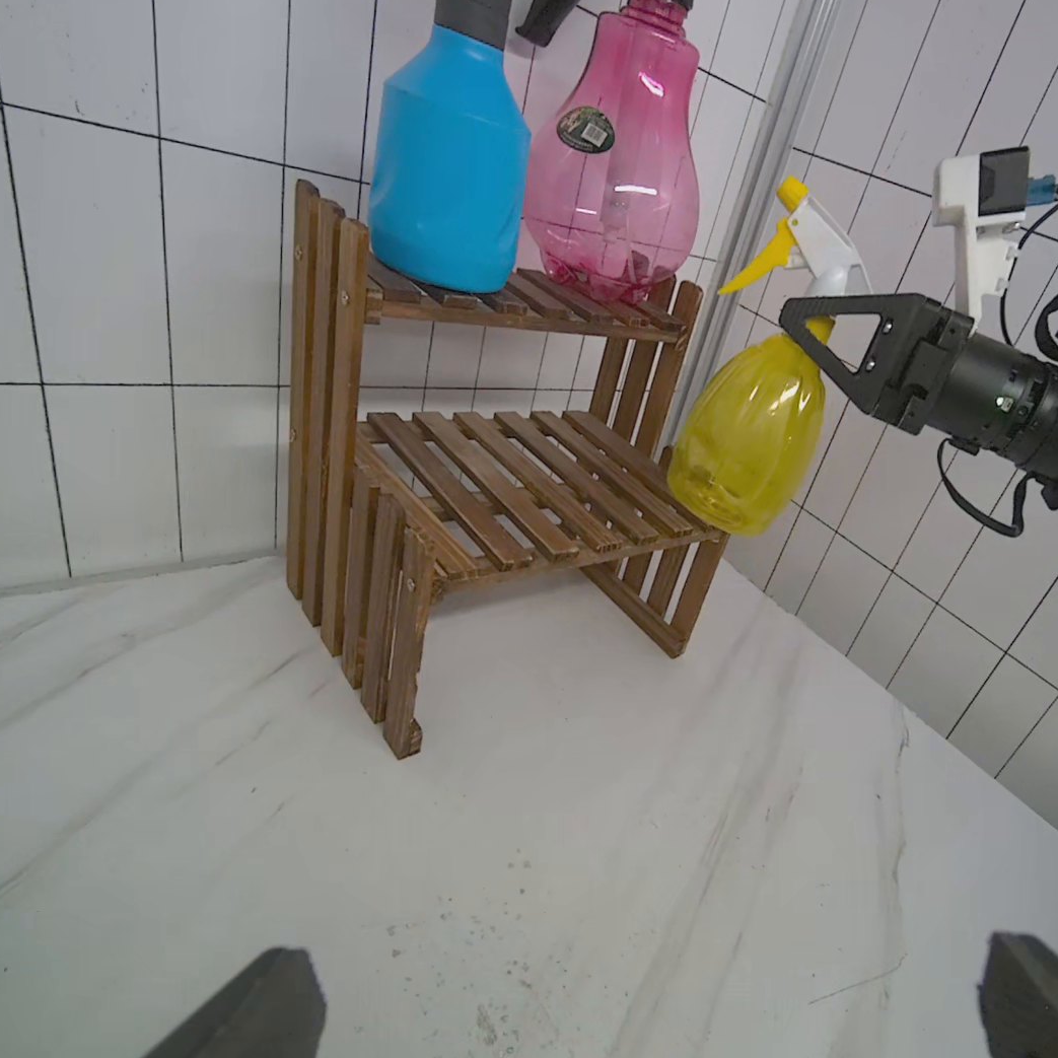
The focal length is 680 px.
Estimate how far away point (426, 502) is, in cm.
46.5
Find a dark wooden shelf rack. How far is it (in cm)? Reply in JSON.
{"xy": [436, 501], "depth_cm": 47.1}
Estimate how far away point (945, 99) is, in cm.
63.4
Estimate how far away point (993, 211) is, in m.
0.34
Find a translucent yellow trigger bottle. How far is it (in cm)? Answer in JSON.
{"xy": [747, 442], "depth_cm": 38.8}
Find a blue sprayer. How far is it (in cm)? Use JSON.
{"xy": [449, 171], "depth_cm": 40.0}
